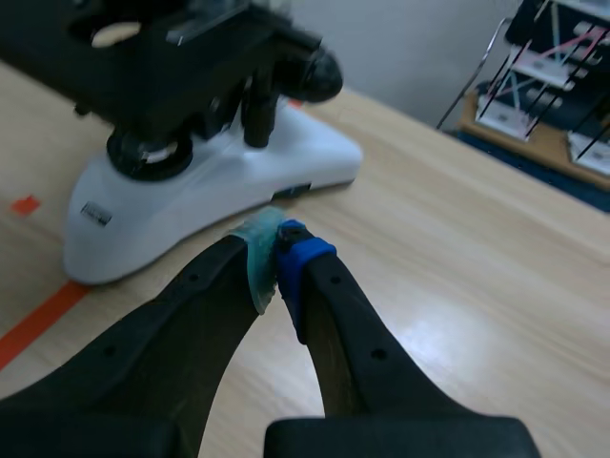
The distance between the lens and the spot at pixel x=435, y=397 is 0.059 m.
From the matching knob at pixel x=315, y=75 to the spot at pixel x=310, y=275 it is 0.216 m.
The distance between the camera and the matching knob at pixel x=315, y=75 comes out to 0.273 m.
